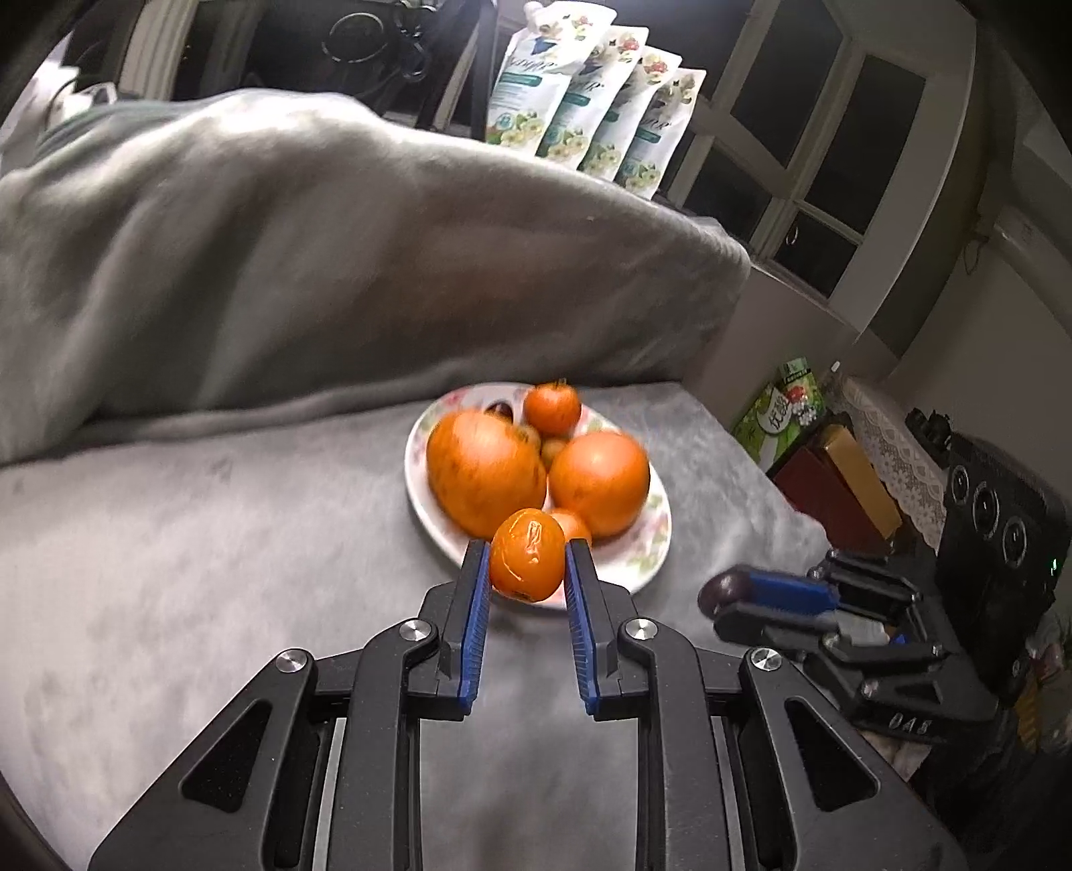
For someone opposite the camera, to bring the draped hump closer to the small orange fruit at <526, 553>, should I say move it to your right or left?
left
Was the camera aimed too far left to have the draped hump centred?
no
If this image were a map with north pointing up, which of the draped hump or the small orange fruit at <526, 553> would lie further north?
the draped hump
If a sensor reports each object's distance from the lens in meters, which reading would be higher, the draped hump or the small orange fruit at <526, 553>?
the draped hump
